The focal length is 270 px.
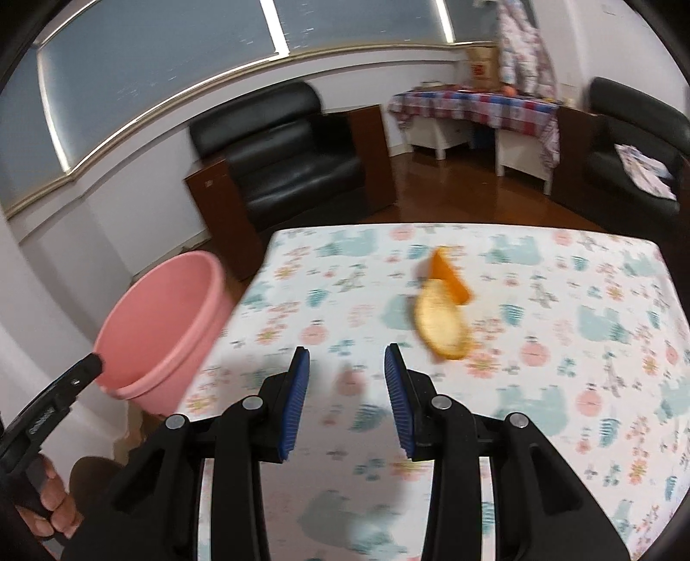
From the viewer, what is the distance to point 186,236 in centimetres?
156.7

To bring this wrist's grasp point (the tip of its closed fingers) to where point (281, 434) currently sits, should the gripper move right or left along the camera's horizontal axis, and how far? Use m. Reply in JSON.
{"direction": "left", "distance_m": 0.020}

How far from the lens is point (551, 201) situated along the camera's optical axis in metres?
1.071

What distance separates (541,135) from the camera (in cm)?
91.2

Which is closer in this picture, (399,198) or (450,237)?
(450,237)

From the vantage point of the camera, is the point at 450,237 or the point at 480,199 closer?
the point at 450,237

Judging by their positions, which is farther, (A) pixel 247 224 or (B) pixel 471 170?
(B) pixel 471 170

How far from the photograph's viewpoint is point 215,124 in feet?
3.744

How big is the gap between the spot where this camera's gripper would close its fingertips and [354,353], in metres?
0.073

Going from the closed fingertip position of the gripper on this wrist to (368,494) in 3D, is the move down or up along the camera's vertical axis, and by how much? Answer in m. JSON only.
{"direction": "down", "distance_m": 0.086}

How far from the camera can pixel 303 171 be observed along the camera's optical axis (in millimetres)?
1052

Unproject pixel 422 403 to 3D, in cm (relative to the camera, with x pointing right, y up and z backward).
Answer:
(2.5, -3.9, -7.9)

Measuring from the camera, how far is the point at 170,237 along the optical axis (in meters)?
1.507

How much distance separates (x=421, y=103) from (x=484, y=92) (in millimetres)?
476

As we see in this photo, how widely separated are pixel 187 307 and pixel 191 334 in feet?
0.645

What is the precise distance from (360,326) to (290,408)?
5.52 inches

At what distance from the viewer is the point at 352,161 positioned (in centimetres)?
106.6

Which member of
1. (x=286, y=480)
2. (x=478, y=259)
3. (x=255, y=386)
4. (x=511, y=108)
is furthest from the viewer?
(x=511, y=108)

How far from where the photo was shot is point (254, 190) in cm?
102.5

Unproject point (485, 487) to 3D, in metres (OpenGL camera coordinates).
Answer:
(0.080, -0.116, -0.104)

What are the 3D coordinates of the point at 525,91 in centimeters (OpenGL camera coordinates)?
(112.3, 121.8, -103.8)

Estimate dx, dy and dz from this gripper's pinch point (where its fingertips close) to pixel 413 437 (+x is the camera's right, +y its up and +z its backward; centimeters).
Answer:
(1.8, -0.7, 6.3)

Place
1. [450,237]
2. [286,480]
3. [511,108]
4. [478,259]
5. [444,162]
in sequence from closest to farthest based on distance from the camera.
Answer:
[286,480] < [478,259] < [450,237] < [511,108] < [444,162]

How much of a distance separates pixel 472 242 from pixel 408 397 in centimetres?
21.3

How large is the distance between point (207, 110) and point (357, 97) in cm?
102.9

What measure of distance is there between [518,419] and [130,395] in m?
0.277

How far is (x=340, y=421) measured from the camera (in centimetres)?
16.2
